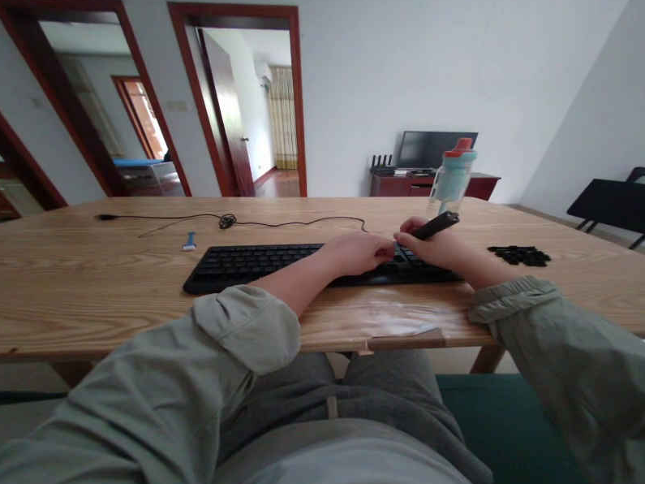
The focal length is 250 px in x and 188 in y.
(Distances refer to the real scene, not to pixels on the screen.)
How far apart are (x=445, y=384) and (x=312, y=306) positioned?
528 mm

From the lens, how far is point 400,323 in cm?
28.4

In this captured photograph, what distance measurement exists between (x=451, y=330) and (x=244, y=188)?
326.4cm

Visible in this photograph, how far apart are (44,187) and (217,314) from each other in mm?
3047

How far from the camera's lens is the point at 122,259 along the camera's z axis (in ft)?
1.474

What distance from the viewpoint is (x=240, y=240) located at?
0.529m

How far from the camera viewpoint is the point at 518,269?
40.2 centimetres

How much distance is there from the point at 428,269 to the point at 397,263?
50 mm

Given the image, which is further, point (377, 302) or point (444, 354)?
point (444, 354)

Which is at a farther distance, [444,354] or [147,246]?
[444,354]

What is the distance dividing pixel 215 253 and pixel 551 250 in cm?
62.6

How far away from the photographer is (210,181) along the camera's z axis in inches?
106.06

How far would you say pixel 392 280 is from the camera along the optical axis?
14.84 inches

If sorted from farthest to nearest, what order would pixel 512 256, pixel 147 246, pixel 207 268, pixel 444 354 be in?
pixel 444 354
pixel 147 246
pixel 512 256
pixel 207 268

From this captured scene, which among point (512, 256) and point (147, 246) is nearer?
point (512, 256)

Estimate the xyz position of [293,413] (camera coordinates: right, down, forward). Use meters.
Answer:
(-0.044, 0.346, 0.356)

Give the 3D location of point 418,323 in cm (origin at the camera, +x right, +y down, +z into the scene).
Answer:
(11.4, 12.7, 28.3)

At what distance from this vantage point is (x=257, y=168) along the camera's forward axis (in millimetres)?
4629

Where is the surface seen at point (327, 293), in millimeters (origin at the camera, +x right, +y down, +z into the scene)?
(7, 99, 352)

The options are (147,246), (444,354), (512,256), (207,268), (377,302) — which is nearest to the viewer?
(377,302)

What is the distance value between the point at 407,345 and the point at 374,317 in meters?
0.053

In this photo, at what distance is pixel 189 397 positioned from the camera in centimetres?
17.4

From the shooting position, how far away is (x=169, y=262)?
0.438 meters
